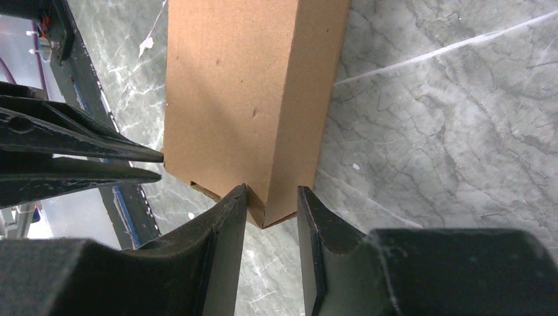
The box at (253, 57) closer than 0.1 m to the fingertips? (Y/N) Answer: Y
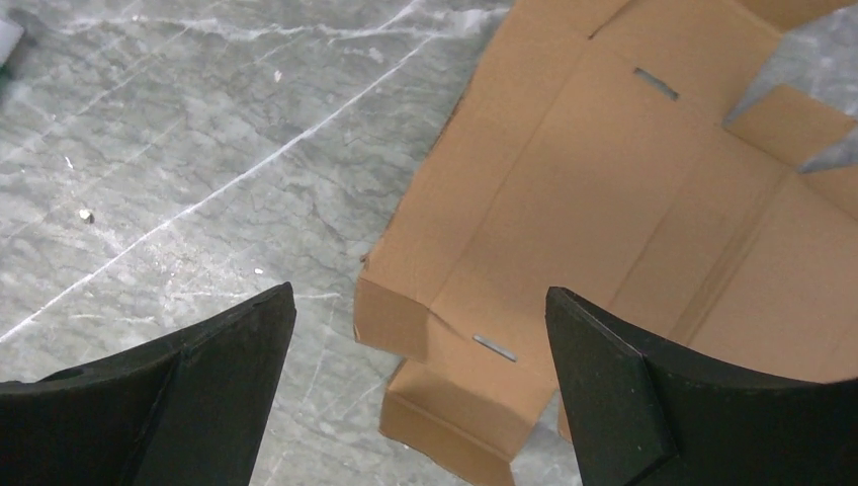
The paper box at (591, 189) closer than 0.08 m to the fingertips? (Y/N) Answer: N
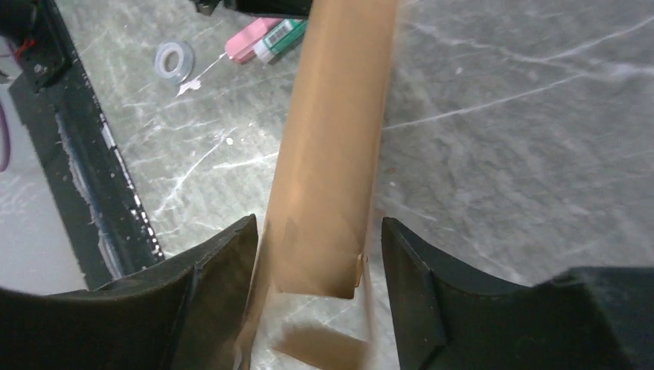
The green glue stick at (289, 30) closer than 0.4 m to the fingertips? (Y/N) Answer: Y
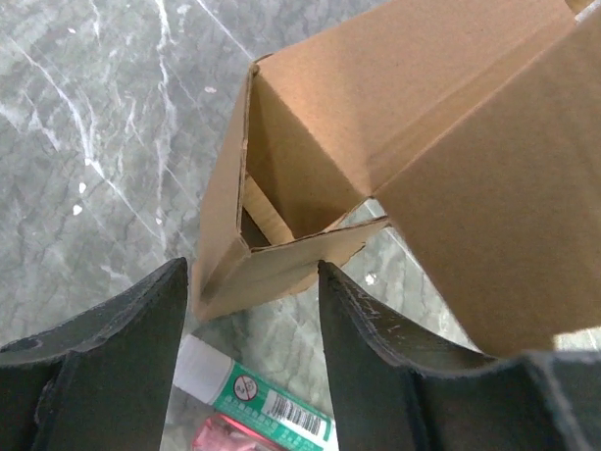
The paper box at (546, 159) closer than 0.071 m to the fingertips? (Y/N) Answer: N
